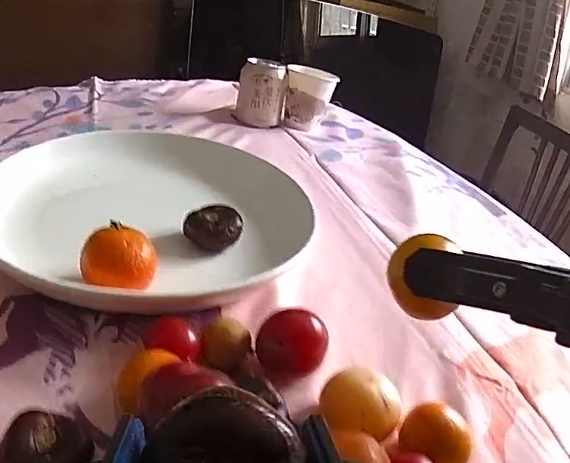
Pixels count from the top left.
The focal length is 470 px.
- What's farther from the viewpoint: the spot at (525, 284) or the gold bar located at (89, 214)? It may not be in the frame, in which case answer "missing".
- missing
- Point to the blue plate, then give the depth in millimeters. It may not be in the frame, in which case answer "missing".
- missing
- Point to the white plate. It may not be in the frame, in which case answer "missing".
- (44, 194)
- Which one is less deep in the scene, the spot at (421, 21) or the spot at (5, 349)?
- Depth-wise, of the spot at (421, 21) and the spot at (5, 349), the nearer is the spot at (5, 349).
